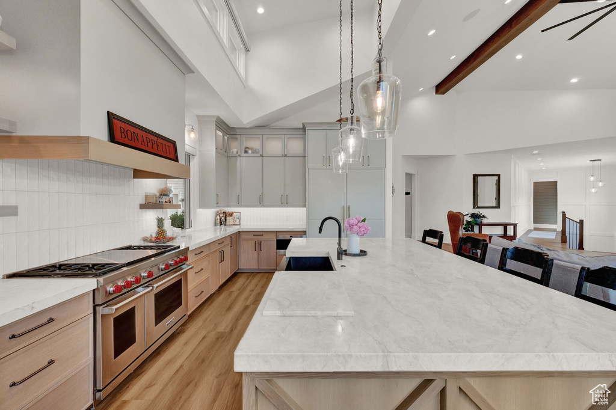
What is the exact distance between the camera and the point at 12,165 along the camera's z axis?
1.66 meters

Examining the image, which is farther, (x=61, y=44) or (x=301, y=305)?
(x=61, y=44)

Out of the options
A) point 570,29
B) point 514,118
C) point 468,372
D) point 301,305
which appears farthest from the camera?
point 514,118

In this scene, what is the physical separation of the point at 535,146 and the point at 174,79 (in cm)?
777

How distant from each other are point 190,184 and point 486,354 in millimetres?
4355

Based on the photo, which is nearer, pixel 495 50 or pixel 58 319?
pixel 58 319

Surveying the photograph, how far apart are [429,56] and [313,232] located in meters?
3.76

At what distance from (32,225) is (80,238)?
385 mm

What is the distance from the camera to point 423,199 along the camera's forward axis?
7809mm

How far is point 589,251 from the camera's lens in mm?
6965

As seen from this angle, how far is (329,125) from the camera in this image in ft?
15.8

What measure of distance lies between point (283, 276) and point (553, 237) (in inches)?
473

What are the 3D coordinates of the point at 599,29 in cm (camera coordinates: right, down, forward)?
(456, -274, 421)

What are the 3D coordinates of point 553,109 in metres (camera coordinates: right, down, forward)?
(5.70, -2.23, 6.25)

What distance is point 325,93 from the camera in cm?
463

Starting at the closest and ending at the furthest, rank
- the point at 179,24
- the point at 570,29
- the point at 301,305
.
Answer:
1. the point at 301,305
2. the point at 179,24
3. the point at 570,29

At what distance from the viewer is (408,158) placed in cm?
748

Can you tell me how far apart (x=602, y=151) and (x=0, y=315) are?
10.5 metres

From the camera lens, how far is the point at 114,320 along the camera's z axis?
176cm

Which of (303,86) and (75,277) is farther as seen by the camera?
(303,86)

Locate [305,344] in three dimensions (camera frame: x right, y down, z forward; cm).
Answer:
(-1, 42, 81)

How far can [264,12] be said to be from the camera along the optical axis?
415cm

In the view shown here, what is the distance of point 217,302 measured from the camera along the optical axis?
3.55 m
